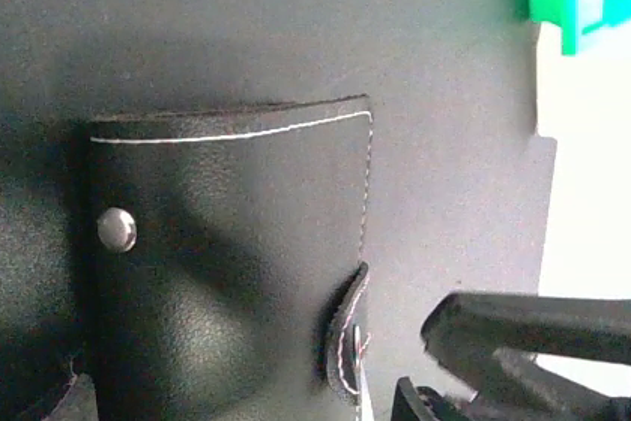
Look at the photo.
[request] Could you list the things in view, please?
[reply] Black stitched leather item, dark surface, black gripper parts, green object, white area
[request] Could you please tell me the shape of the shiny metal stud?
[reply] Round, like a small dome
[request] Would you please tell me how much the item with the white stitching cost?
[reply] I'm sorry, but I can't tell its price from the photo.
[request] how far left-right is the leather at (226, 298) relative to the hand
[centimeters]
[reply] left by 0.3
